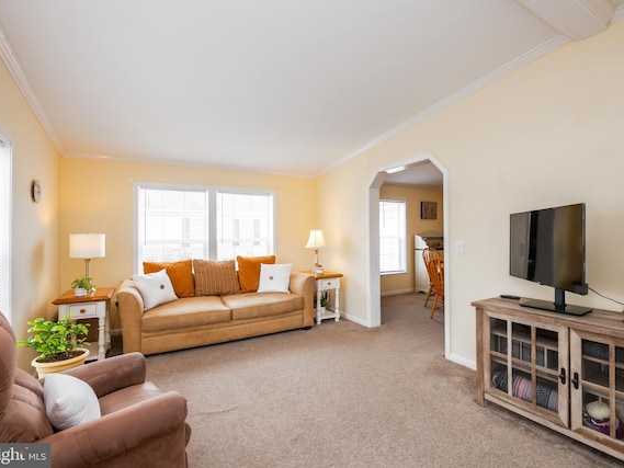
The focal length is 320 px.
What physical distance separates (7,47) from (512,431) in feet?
13.0

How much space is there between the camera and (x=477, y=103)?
281 centimetres

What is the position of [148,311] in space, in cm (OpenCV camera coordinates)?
(-177, 85, 355)

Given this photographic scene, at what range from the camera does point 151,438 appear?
4.26 feet

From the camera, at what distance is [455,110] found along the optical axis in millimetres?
3013

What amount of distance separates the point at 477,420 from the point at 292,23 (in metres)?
2.81

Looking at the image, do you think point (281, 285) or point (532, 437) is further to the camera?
point (281, 285)

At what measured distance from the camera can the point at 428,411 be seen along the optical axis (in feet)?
7.25

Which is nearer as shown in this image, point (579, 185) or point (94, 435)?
point (94, 435)

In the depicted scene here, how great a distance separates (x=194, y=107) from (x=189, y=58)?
0.80 m

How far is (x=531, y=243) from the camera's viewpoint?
2.17 metres

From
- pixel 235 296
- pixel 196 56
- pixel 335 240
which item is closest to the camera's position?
pixel 196 56

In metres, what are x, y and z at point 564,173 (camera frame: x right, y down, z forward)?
(1.82, -0.43, 2.21)

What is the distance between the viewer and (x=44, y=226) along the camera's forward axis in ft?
10.9

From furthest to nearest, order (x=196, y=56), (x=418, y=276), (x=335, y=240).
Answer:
1. (x=418, y=276)
2. (x=335, y=240)
3. (x=196, y=56)

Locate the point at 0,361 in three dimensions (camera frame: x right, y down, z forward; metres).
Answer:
(-0.96, 0.40, 1.03)

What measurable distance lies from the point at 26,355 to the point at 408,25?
3.80 m

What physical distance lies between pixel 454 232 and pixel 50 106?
12.7ft

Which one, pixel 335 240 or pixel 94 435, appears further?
pixel 335 240

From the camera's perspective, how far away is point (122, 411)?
1278mm

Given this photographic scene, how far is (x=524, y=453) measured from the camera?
1751mm

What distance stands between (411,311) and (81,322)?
4.46m

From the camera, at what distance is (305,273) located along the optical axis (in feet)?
15.2
